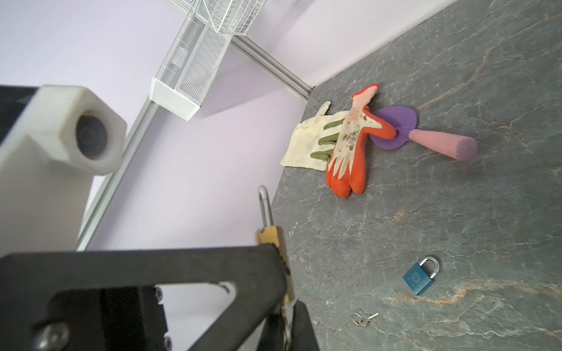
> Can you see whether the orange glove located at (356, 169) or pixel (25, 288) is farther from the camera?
The orange glove located at (356, 169).
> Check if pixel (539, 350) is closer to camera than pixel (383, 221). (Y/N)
Y.
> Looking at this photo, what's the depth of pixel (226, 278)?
Approx. 0.074 metres.
